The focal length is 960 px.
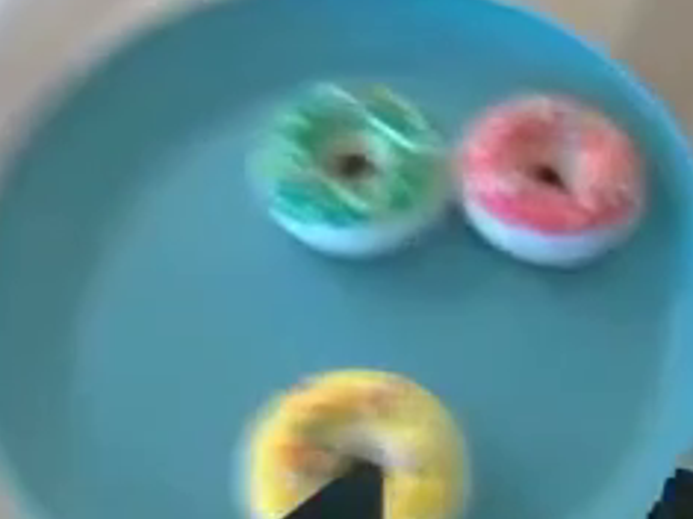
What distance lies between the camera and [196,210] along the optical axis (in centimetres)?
27.0

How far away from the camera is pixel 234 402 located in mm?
237

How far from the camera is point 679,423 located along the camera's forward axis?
0.218m

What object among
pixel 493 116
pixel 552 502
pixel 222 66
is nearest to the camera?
pixel 552 502

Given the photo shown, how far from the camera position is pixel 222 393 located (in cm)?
23.8

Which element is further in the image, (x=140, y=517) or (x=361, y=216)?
(x=361, y=216)

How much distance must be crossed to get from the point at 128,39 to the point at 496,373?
0.140 metres

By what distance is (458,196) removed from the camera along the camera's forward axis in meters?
0.266

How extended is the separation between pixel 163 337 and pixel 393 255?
0.063 m

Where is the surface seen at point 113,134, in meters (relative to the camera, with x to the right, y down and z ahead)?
(-0.063, -0.034, 0.276)

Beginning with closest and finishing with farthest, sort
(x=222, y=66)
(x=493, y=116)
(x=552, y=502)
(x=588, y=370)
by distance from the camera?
(x=552, y=502)
(x=588, y=370)
(x=493, y=116)
(x=222, y=66)

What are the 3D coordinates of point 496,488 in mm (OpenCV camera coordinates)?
(35, 54, 218)

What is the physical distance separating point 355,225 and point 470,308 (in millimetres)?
36

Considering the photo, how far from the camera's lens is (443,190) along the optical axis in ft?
0.848

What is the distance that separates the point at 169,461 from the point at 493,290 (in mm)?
93

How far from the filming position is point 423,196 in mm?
252

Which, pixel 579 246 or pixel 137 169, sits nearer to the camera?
pixel 579 246

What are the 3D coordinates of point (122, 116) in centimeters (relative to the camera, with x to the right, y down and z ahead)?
(-6.1, -3.9, 27.9)

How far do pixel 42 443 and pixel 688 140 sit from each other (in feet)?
0.642

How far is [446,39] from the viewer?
0.293 meters

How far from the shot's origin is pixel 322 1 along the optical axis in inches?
11.51

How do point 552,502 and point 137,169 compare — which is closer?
point 552,502

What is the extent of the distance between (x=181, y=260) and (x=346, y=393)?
0.068m
